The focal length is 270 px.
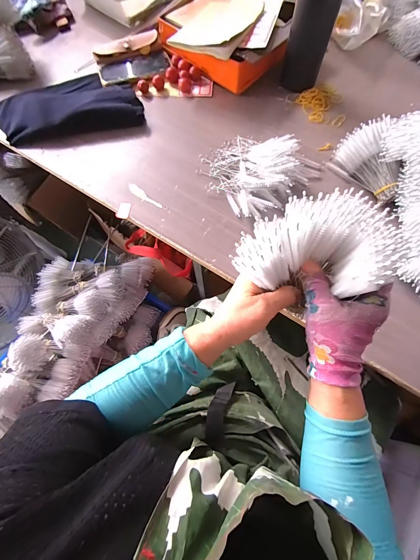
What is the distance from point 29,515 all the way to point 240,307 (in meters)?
0.221

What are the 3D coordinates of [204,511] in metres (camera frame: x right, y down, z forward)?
(-0.004, 0.175, 0.204)

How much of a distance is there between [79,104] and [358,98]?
0.588 metres

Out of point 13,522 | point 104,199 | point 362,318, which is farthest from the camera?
point 104,199

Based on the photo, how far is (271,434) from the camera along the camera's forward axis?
0.384 m

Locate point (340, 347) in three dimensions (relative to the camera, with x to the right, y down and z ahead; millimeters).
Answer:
(124, 64, 257)

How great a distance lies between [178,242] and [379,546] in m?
0.437

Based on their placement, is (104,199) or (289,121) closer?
(104,199)

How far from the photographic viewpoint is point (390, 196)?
18.46 inches

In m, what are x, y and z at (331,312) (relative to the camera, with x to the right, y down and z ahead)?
(0.117, 0.031, 0.259)

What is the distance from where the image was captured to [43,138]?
542mm

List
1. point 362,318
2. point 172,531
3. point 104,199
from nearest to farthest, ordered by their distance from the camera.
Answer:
point 172,531 < point 362,318 < point 104,199

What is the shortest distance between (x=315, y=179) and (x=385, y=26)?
0.471 m

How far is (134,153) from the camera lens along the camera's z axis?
542mm

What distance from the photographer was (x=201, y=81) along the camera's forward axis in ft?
1.966

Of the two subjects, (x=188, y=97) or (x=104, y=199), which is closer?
(x=104, y=199)

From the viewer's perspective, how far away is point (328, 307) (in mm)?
261

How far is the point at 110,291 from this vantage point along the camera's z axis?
76.1 cm

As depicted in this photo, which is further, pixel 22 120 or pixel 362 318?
pixel 22 120

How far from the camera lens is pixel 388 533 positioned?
0.807 ft

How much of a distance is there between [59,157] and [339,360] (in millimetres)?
606

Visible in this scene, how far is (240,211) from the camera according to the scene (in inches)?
19.05

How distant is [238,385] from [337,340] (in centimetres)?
25.0
